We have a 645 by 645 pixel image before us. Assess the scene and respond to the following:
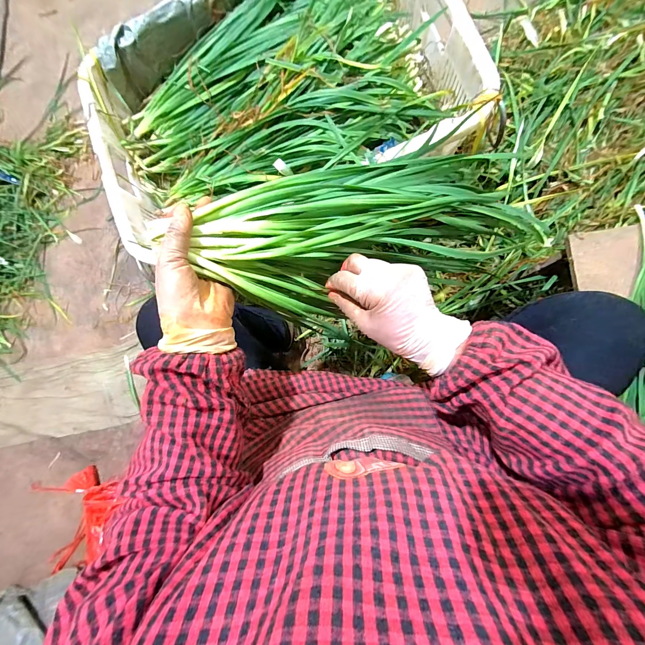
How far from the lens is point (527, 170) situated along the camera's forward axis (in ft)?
2.247

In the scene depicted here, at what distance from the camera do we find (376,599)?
147mm

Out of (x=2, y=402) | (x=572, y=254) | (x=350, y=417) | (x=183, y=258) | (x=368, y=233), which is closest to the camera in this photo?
(x=183, y=258)

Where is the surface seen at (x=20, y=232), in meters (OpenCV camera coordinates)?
(-1.051, -0.313, 1.019)

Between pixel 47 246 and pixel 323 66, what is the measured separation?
1.114m

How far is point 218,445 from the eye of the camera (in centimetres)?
29.1

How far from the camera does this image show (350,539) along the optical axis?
17.2 cm

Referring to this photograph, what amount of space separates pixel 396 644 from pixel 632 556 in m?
0.167

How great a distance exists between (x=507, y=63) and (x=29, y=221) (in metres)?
1.524

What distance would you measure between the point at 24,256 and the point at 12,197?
20.1 cm

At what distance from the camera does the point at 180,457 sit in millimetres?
267

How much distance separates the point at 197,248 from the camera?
301 mm

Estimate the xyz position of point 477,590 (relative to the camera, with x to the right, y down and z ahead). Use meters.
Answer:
(0.079, 0.137, 0.150)

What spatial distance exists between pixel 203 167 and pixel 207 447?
1.779 ft

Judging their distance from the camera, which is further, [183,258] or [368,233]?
[368,233]

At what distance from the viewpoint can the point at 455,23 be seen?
489 mm

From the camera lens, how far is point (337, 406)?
15.34 inches

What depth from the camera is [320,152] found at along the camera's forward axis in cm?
49.9

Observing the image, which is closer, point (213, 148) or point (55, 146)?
point (213, 148)

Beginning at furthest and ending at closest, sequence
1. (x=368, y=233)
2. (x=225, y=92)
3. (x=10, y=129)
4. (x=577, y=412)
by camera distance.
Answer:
(x=10, y=129)
(x=225, y=92)
(x=368, y=233)
(x=577, y=412)

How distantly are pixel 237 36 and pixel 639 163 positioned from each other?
879 mm

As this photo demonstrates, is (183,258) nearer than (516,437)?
No

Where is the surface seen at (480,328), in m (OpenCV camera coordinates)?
(0.147, 0.005, 0.272)
